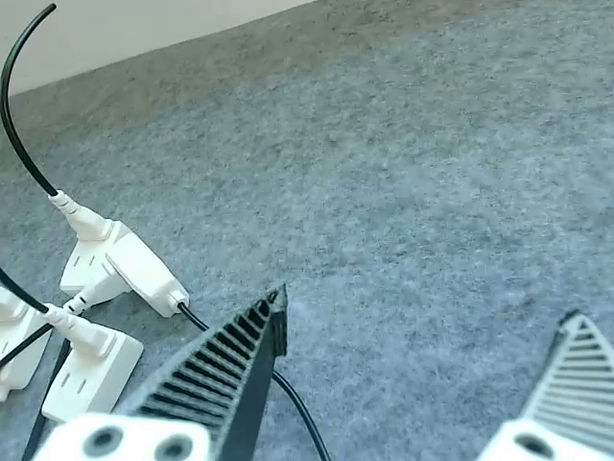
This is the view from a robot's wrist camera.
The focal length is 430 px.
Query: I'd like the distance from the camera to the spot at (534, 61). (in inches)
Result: 11.0 inches
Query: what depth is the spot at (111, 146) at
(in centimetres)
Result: 36.0 centimetres
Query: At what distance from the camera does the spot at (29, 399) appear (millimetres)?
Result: 238 millimetres
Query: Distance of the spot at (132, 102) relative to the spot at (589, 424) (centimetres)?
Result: 40.7 centimetres
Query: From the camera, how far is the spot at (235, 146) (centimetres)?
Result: 31.6 centimetres
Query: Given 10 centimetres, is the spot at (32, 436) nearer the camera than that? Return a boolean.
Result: False
